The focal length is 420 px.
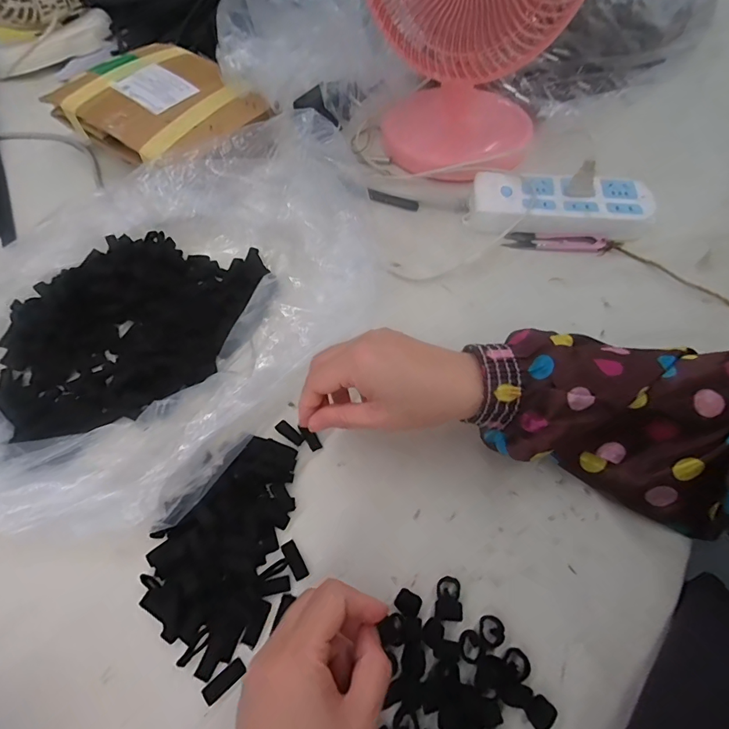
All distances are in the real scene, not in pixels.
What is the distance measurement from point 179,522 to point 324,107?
0.51m

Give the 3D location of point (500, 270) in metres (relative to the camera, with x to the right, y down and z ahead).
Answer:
(0.140, -0.096, 0.433)

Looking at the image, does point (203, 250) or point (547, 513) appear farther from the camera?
point (203, 250)

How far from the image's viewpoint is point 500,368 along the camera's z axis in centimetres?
26.4

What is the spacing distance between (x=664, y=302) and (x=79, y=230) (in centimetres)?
57.7

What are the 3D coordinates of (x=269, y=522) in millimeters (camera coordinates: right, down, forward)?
(-68, 113, 303)

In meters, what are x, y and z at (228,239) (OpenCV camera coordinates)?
(-0.149, -0.137, 0.462)

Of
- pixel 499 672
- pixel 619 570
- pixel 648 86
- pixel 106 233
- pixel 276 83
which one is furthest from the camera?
pixel 648 86

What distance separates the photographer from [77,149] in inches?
22.77

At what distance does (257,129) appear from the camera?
429 mm

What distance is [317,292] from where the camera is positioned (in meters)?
0.38

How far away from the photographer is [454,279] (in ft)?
1.41

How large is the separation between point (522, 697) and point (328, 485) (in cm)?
17.4

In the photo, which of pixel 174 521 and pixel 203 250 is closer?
pixel 174 521

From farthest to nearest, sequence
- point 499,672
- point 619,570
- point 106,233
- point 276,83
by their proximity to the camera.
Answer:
point 276,83
point 106,233
point 619,570
point 499,672

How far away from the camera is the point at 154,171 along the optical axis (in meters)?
0.43

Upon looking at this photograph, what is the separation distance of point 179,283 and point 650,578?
0.46 meters

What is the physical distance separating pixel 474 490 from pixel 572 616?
9.5 cm

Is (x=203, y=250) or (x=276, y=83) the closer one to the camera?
(x=203, y=250)

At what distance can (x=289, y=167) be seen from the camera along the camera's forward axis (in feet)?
1.44

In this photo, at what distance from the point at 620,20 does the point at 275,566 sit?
772 millimetres

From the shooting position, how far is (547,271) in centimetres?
43.3

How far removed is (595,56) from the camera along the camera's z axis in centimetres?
60.2
